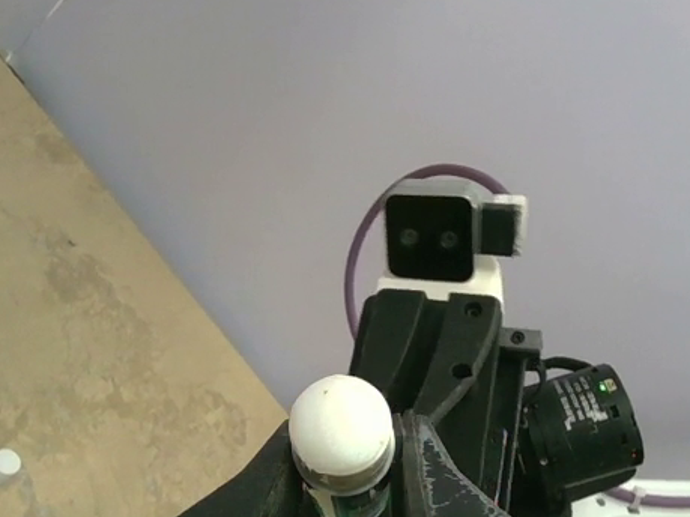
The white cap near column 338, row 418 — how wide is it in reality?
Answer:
1.8 cm.
